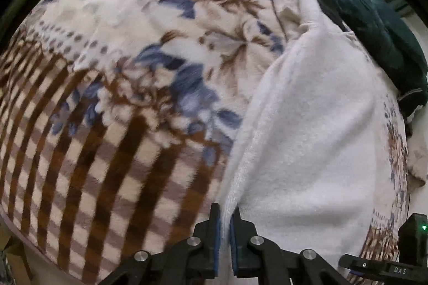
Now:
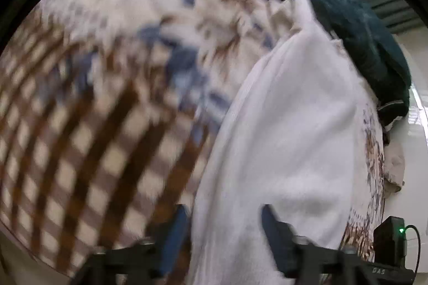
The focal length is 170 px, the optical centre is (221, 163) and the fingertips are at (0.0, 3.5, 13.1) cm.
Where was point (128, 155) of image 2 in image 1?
[143, 182]
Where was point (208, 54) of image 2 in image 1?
[214, 69]
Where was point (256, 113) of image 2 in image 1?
[269, 126]
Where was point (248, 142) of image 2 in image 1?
[262, 157]
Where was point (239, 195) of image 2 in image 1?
[254, 213]
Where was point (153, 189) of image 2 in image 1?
[169, 212]
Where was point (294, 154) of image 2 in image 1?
[311, 165]
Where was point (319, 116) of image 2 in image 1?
[335, 120]
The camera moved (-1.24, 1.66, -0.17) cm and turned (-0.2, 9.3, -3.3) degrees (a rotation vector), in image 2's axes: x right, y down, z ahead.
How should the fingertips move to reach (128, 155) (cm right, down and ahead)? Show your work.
Same point in image 1: (143, 182)
Lens distortion: too large to triangulate
Depth ≈ 11.8 cm
Right of the camera ≈ -7.2 cm
Down from the camera ≈ -0.6 cm
From the fingertips = (right, down, depth) - fingertips = (-7.2, -0.6, 11.8) - (0.0, 3.5, 13.1) = (-7.2, -4.1, -1.3) cm
Would closing now pinch that exact spot? no
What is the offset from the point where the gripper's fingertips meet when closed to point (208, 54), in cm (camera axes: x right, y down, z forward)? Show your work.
Same point in image 1: (214, 69)
Lens distortion: too large to triangulate
Depth ≈ 15.1 cm
Right of the camera ≈ -1.4 cm
Down from the camera ≈ -11.4 cm
From the fingertips = (right, down, depth) - fingertips = (-1.4, -11.4, 15.1) - (0.0, 3.5, 13.1) = (-1.4, -14.9, 2.0) cm
Would closing now pinch that exact spot? no
